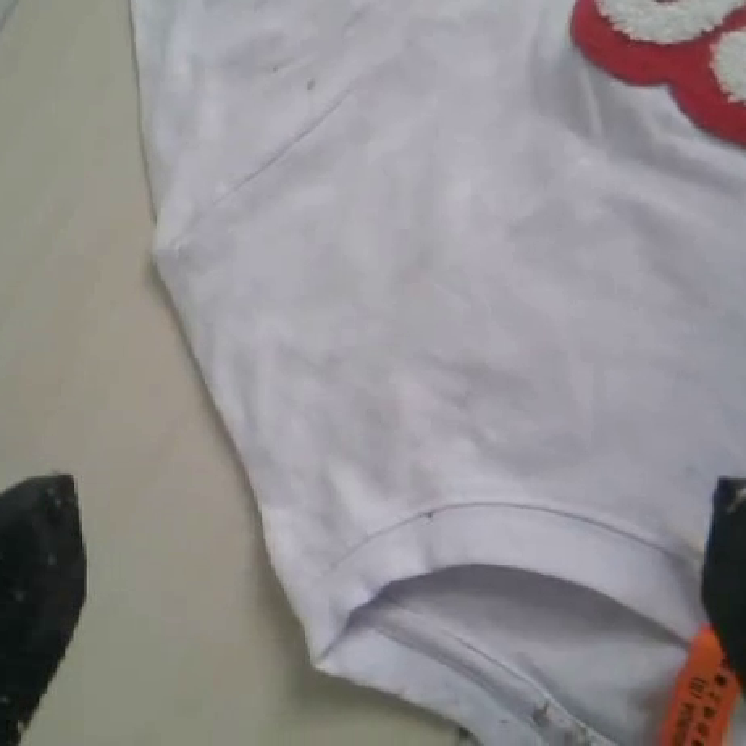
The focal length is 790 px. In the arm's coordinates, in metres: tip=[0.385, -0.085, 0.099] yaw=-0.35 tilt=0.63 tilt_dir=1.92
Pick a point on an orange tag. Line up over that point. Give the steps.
Orange tag: at (704, 698)
Going straight down, the gripper lands at: (576, 477)
Error right in the picture ~ 0.033 m
Error up in the picture ~ -0.051 m
Picture right, in the arm's axes = (cos(yaw), sin(yaw)) = (cos(-0.35), sin(-0.35)) = (0.939, -0.343)
Picture up, in the arm's axes = (-sin(yaw), cos(yaw)) = (0.343, 0.939)
Move = error right * picture right + error up * picture up = 0.033 * (0.939, -0.343) + (-0.051) * (0.343, 0.939) = (0.013, -0.059) m
New position = tip + move = (0.385, -0.085) + (0.013, -0.059) = (0.398, -0.144) m
Length of the move = sqrt(0.013**2 + (-0.059)**2) = 0.060 m
Lined up already (within 0.02 m)? 0.060 >= 0.02, so no
